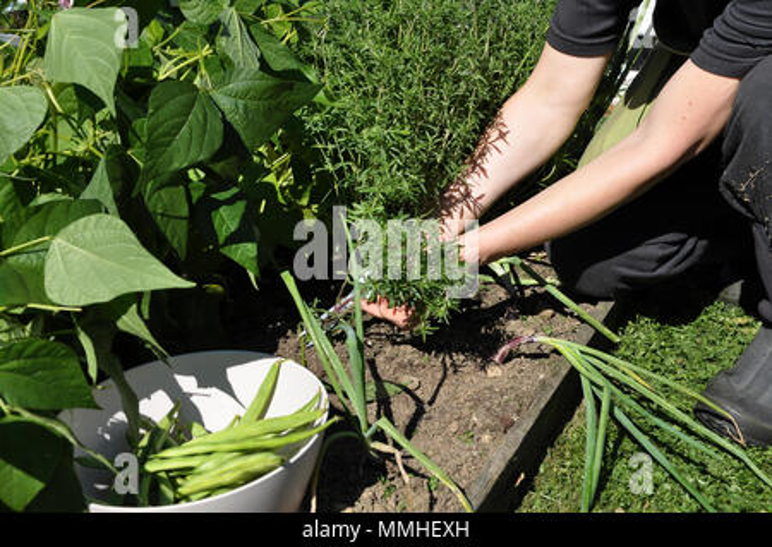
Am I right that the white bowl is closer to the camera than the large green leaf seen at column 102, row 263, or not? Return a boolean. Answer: False
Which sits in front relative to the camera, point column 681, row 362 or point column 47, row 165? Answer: Point column 47, row 165.
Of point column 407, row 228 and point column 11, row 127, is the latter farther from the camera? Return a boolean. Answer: False
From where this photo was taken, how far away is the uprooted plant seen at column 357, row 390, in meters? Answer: ~1.23 m.
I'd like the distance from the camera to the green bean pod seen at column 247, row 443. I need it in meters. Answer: ~1.13 m.
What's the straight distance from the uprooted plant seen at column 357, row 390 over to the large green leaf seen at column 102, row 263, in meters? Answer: ~0.33 m.
